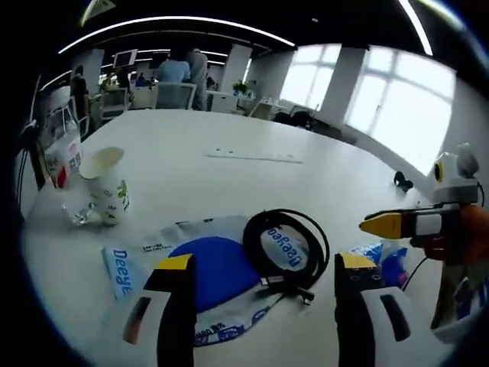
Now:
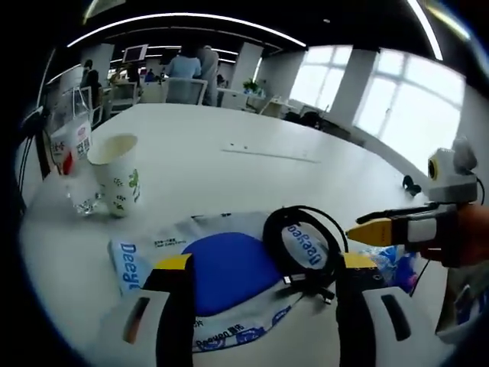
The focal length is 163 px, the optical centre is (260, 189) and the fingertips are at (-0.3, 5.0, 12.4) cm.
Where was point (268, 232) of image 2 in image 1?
[248, 236]
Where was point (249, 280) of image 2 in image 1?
[229, 281]
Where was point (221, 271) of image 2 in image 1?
[203, 273]
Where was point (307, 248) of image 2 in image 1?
[287, 250]
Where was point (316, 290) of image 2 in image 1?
[295, 291]
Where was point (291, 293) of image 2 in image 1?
[270, 294]
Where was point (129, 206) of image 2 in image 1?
[119, 214]
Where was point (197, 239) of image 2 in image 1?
[181, 244]
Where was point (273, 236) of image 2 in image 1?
[253, 239]
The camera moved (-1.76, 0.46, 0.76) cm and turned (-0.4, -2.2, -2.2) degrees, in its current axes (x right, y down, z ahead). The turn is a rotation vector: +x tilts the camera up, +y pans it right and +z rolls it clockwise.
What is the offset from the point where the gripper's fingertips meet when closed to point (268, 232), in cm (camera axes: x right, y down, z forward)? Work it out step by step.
In image 1: (248, 236)
Lens distortion: too large to triangulate
Depth by eye ≈ 17.1 cm
Right of the camera ≈ 0.9 cm
Down from the camera ≈ 4.7 cm
From the fingertips = (right, down, depth) − fingertips = (0.9, 4.7, 17.1) − (-0.3, 5.0, 12.4) = (1.2, -0.3, 4.7) cm
If I closed now, would that point be between the fingertips? no
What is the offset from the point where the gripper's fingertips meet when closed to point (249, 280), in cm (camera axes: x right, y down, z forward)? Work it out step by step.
In image 1: (229, 281)
Lens distortion: too large to triangulate
Depth by eye ≈ 13.0 cm
Right of the camera ≈ -1.0 cm
Down from the camera ≈ 8.2 cm
From the fingertips = (right, down, depth) − fingertips = (-1.0, 8.2, 13.0) − (-0.3, 5.0, 12.4) = (-0.7, 3.2, 0.6) cm
If I closed now, would that point be between the fingertips? no
